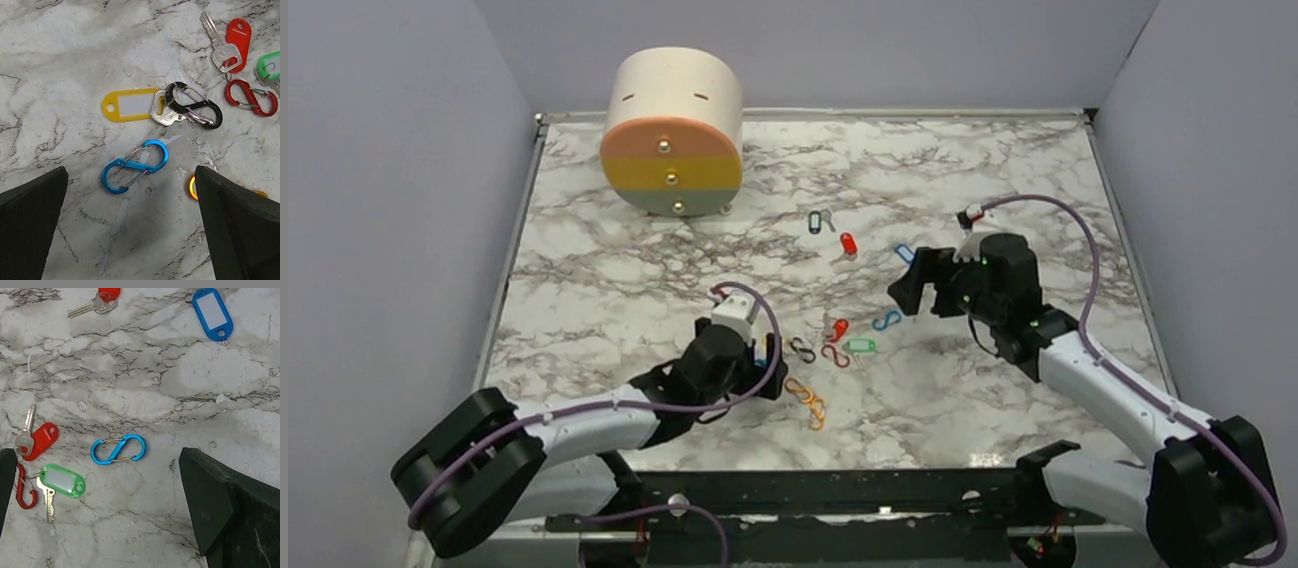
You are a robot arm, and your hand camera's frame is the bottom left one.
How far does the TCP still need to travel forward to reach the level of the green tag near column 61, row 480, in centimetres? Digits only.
4.8

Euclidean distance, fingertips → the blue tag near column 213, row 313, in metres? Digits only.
0.164

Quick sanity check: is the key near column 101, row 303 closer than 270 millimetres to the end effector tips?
Yes

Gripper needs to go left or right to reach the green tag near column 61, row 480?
left

